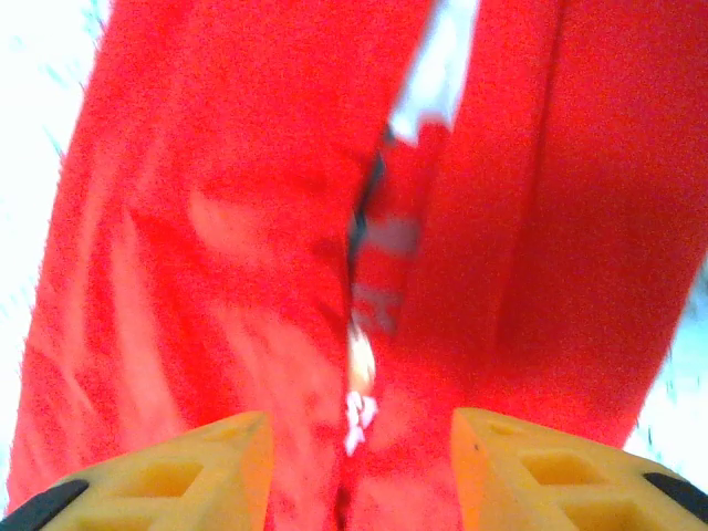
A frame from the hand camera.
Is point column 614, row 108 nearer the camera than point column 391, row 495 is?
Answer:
Yes.
